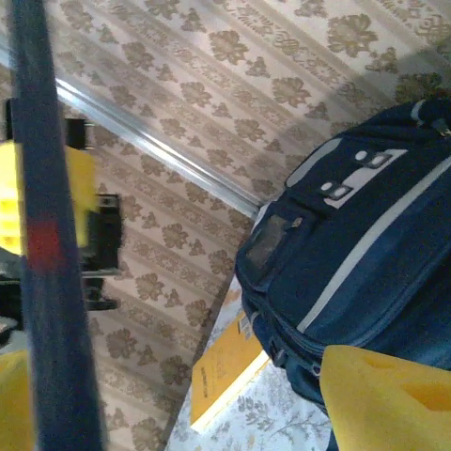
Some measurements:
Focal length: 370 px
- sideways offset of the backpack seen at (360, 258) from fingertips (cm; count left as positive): -15.6
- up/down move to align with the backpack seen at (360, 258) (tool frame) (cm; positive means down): 8.9
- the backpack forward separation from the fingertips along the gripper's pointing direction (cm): 20.4
